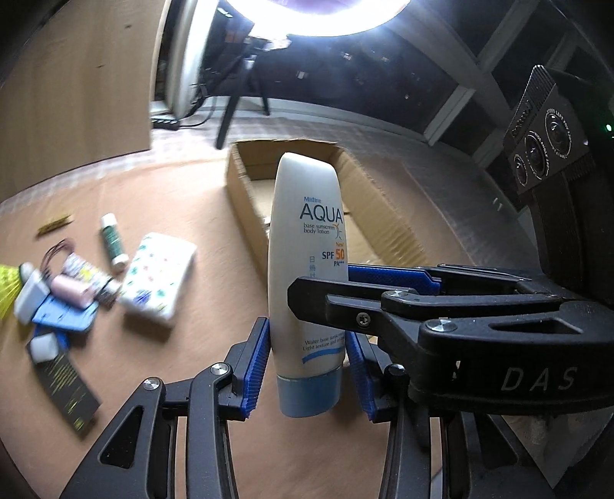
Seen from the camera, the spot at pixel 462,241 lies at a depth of 472 millimeters.
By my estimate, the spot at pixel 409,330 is 64 millimeters from the camera.
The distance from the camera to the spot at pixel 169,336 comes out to 176 millimeters.
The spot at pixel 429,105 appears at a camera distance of 671 millimeters.
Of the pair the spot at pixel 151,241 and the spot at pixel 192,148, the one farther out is the spot at pixel 192,148.
